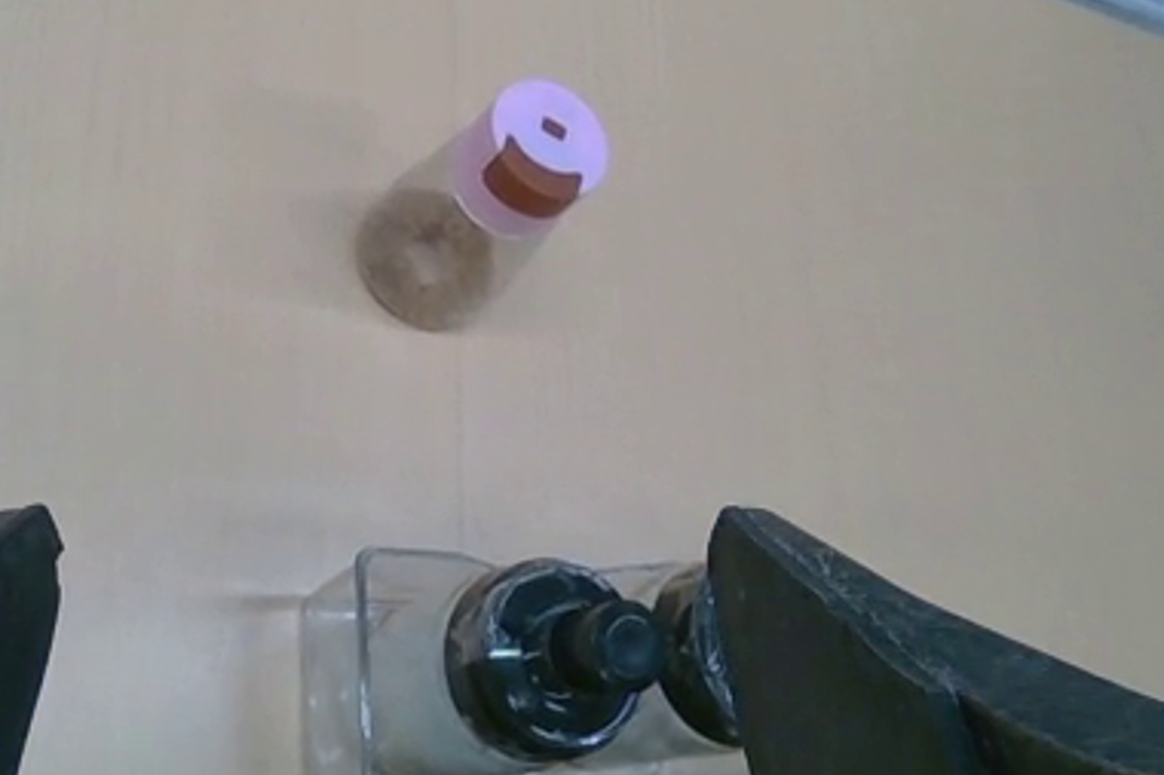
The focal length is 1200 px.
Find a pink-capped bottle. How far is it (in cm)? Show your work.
Position in the image: (467, 215)
Edges: (433, 154), (532, 254)
Apparent span = sqrt((532 - 433)**2 + (254 - 154)**2) = 141 px
Actual span ~ 5.2 cm
Depth = focal length * actual span / apparent span = 1200 * 5.2 / 141 = 44.3 cm
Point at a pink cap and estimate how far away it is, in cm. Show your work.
Position in the image: (528, 154)
Edges: (470, 211), (586, 106)
Apparent span = sqrt((586 - 470)**2 + (211 - 106)**2) = 156 px
Actual span ~ 5.5 cm
Depth = focal length * actual span / apparent span = 1200 * 5.5 / 156 = 42.3 cm
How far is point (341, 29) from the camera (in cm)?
52.4
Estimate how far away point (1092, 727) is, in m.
0.078
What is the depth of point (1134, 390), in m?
0.678
